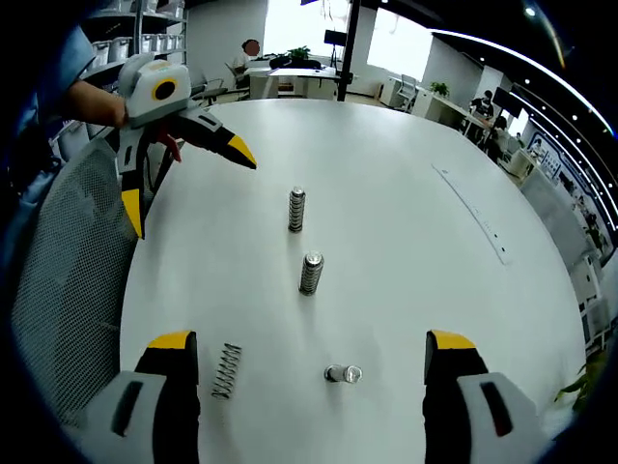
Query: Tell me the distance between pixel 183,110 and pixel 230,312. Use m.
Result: 0.234 m.
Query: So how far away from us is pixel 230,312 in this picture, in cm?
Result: 17.1 cm.
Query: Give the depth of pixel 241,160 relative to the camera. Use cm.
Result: 22.3 cm.
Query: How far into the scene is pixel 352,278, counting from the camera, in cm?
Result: 20.8 cm.
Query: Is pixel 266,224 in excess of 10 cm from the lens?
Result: Yes.
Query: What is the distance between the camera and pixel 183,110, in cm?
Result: 17.0 cm.
